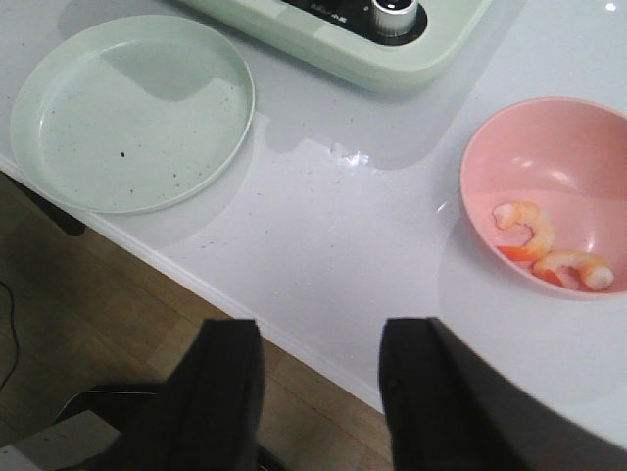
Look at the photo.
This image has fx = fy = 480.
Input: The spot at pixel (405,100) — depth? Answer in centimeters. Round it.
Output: 39
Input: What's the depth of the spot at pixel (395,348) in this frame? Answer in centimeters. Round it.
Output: 10
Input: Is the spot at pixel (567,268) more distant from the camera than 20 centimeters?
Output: yes
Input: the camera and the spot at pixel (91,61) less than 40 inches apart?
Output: yes
